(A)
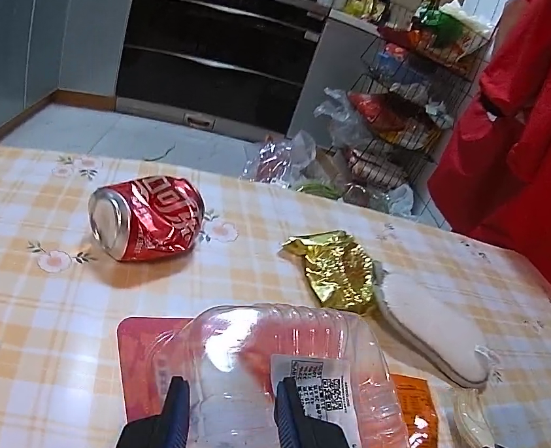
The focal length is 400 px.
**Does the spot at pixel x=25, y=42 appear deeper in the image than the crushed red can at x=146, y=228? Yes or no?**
Yes.

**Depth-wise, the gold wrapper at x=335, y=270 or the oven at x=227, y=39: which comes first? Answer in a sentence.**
Between the oven at x=227, y=39 and the gold wrapper at x=335, y=270, the nearer to the camera turns out to be the gold wrapper.

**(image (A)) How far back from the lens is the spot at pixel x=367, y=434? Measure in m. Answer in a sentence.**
From where the picture was taken, the spot at pixel x=367, y=434 is about 0.126 m away.

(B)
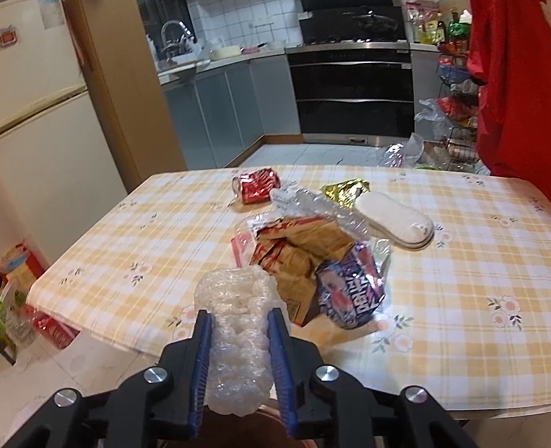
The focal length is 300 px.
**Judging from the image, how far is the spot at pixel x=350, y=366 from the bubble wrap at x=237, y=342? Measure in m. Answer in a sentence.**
The real-world distance between the spot at pixel x=350, y=366 and the bubble wrap at x=237, y=342 is approximately 0.247 m.

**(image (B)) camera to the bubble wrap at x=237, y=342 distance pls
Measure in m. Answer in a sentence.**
The depth at the bubble wrap at x=237, y=342 is 0.115 m.

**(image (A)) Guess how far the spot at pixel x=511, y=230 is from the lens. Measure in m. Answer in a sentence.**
The camera sees the spot at pixel x=511, y=230 at a depth of 0.713 m.

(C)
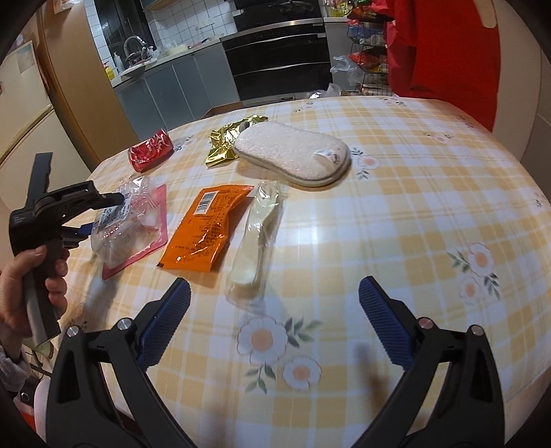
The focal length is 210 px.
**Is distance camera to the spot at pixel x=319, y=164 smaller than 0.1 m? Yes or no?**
No.

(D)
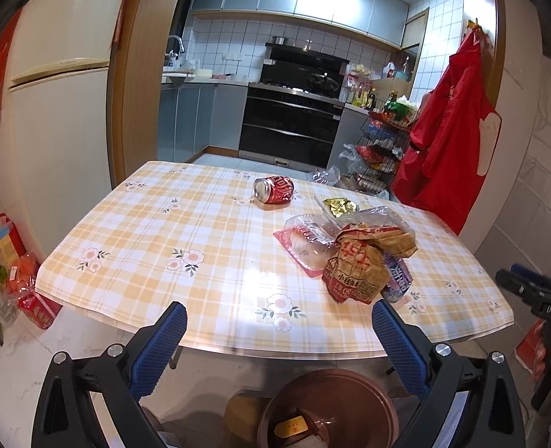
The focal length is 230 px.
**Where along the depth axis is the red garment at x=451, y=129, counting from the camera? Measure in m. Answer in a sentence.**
The red garment at x=451, y=129 lies at roughly 0.648 m from the camera.

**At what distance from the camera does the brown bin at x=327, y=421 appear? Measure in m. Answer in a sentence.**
Seen from the camera, the brown bin at x=327, y=421 lies at a depth of 0.398 m.

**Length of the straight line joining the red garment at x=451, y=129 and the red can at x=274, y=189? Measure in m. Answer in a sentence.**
In the real scene, the red garment at x=451, y=129 and the red can at x=274, y=189 are separated by 0.752 m, point to point.

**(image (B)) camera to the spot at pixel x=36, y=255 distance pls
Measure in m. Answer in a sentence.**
Along the camera's viewing axis, the spot at pixel x=36, y=255 is 1.001 m out.

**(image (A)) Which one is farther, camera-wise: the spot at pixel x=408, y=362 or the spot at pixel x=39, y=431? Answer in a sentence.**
Comparing the spot at pixel x=408, y=362 with the spot at pixel x=39, y=431, the object at greater depth is the spot at pixel x=408, y=362.

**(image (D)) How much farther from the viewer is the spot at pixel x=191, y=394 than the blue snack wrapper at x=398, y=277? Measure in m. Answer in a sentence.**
The extra depth of the spot at pixel x=191, y=394 over the blue snack wrapper at x=398, y=277 is 0.156 m.

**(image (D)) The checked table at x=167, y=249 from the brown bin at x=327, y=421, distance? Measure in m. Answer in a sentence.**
The real-world distance between the checked table at x=167, y=249 and the brown bin at x=327, y=421 is approximately 0.548 m.

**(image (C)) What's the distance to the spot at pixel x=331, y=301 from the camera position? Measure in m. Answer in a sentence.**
The spot at pixel x=331, y=301 is at a depth of 0.150 m.

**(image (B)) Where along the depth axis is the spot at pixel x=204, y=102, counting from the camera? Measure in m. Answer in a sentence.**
The camera sees the spot at pixel x=204, y=102 at a depth of 1.675 m.

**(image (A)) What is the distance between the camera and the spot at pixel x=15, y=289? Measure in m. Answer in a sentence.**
Measured from the camera, the spot at pixel x=15, y=289 is 0.270 m away.

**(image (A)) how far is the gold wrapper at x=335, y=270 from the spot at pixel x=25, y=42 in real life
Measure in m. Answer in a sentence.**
The Euclidean distance from the spot at pixel x=25, y=42 to the gold wrapper at x=335, y=270 measures 1.617 m.

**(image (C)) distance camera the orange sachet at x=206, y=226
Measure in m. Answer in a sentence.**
The camera's distance to the orange sachet at x=206, y=226 comes out to 0.206 m.

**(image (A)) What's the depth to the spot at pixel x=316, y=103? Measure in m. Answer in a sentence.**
The range from the camera to the spot at pixel x=316, y=103 is 1.951 m.

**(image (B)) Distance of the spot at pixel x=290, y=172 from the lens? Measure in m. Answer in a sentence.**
Along the camera's viewing axis, the spot at pixel x=290, y=172 is 0.762 m out.

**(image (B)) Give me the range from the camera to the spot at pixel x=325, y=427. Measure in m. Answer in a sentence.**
The spot at pixel x=325, y=427 lies at roughly 0.063 m from the camera.

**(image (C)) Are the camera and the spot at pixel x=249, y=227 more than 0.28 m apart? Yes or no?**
No.

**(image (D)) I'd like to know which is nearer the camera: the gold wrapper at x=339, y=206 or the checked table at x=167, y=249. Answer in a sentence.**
Of the two, the gold wrapper at x=339, y=206 and the checked table at x=167, y=249, the one nearest the camera is the checked table.

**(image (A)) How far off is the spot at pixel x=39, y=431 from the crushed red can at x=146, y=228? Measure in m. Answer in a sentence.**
The estimated distance from the spot at pixel x=39, y=431 to the crushed red can at x=146, y=228 is 0.186 m.

